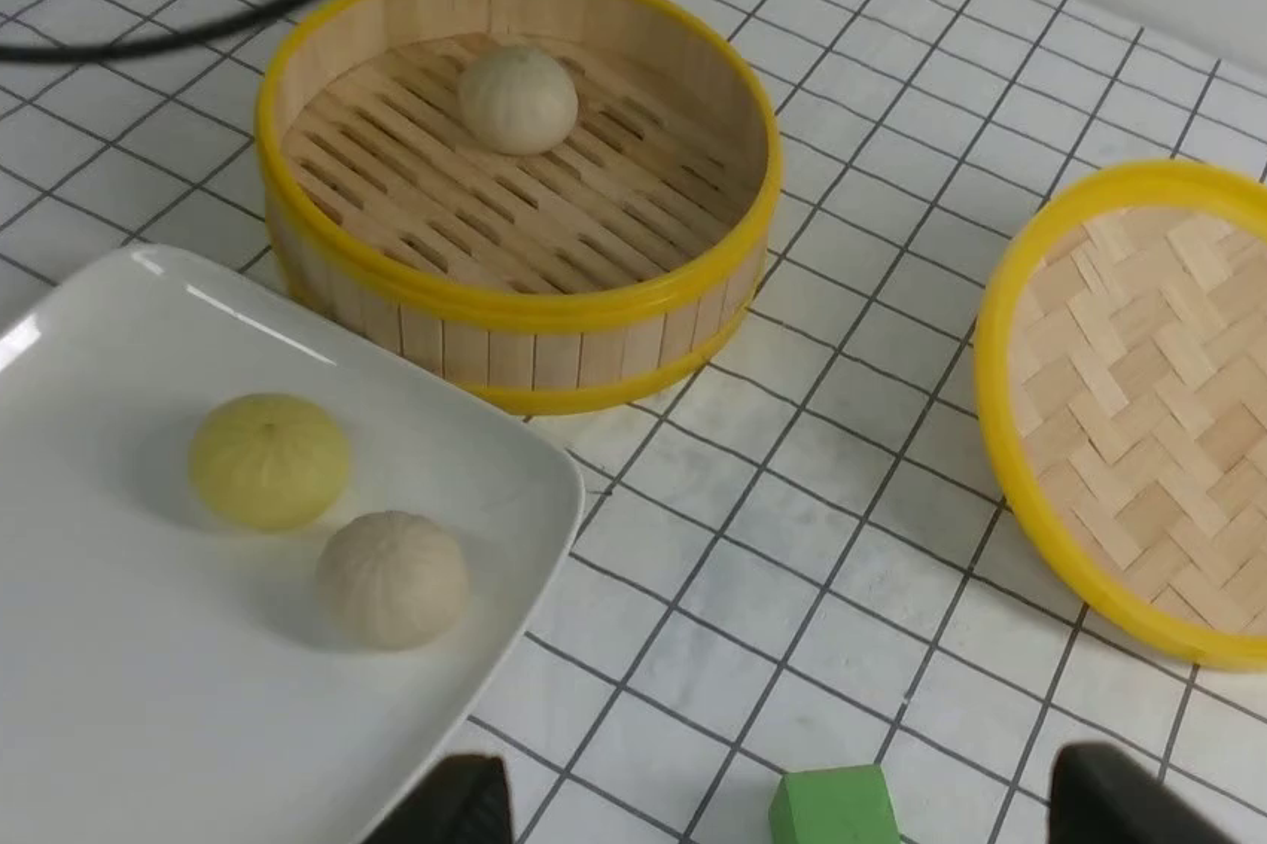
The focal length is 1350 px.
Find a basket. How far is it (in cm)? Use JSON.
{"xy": [545, 271], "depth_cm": 58.6}
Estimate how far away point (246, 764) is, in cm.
46.1
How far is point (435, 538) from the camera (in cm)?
48.2
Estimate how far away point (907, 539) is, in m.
0.563
